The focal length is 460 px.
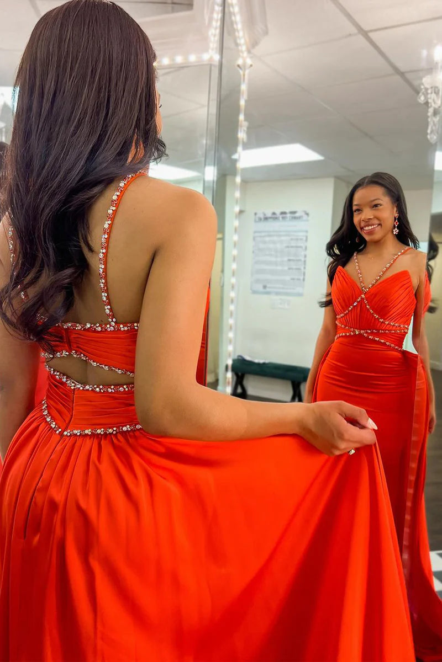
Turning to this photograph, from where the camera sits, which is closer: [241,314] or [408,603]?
[408,603]

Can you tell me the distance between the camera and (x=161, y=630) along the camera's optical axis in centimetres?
72

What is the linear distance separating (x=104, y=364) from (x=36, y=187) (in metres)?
0.30

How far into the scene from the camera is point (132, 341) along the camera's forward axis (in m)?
0.75

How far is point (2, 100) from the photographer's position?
2600 millimetres

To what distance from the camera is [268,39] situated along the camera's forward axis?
1.70 metres

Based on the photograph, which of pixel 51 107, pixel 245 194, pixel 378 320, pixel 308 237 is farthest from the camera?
pixel 245 194

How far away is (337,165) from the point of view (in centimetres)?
138

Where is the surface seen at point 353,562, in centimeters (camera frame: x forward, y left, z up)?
(81, -23, -41)

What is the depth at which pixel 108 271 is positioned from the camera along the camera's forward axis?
0.71 m

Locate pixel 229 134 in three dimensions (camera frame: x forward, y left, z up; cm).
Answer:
(223, -4, 95)

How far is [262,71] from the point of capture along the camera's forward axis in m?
1.77

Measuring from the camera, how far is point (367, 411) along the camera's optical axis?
1.31 metres

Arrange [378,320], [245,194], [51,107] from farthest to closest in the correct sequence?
[245,194] → [378,320] → [51,107]

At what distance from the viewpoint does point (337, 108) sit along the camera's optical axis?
4.56ft

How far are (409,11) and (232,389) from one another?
194 centimetres

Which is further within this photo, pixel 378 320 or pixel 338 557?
pixel 378 320

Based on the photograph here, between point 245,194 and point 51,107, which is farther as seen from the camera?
point 245,194

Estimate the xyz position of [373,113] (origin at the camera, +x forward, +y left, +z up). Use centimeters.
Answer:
(131, -43, 61)

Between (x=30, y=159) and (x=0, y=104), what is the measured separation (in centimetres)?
228

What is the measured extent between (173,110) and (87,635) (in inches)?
92.2

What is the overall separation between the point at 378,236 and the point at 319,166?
0.35 m

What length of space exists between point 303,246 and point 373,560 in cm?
114
